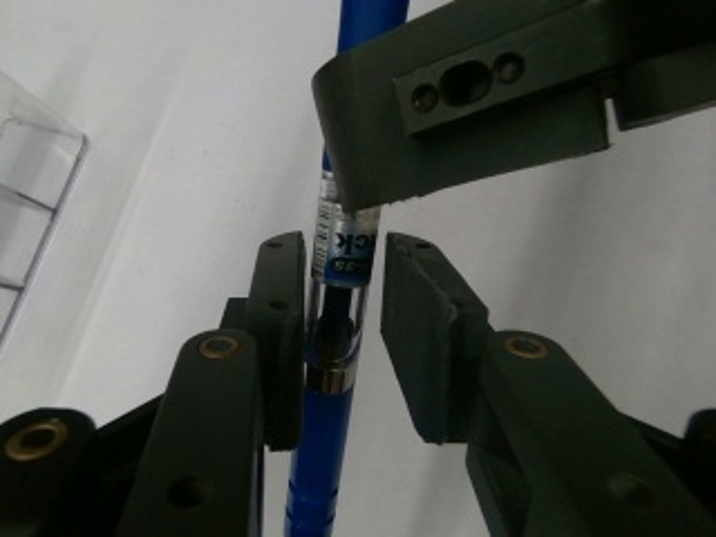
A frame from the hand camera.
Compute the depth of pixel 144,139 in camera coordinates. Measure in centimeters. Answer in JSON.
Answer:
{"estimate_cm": 23.3}
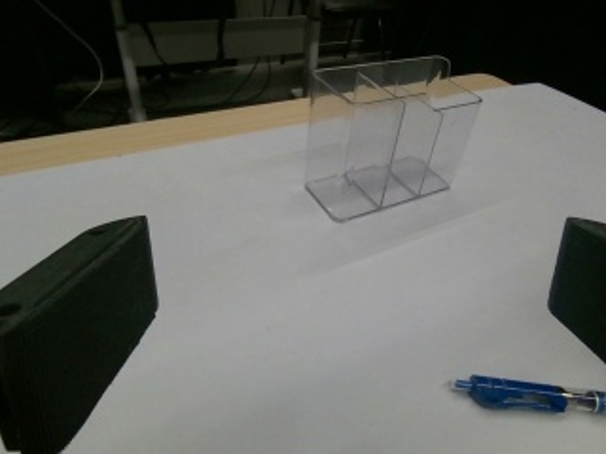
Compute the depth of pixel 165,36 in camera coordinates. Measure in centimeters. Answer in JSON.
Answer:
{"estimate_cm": 151.0}
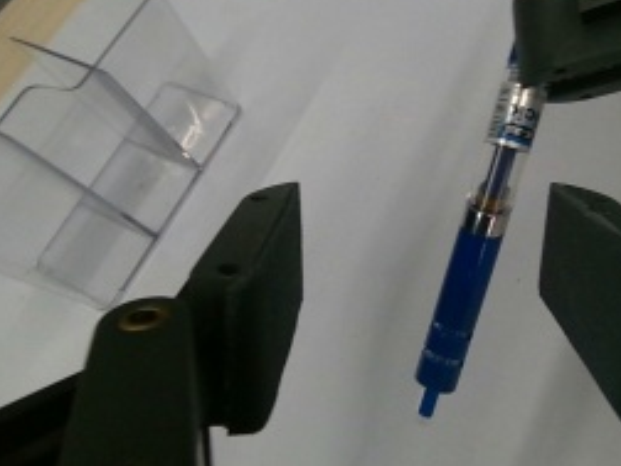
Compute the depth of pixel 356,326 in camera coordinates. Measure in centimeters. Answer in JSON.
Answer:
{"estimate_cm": 23.6}
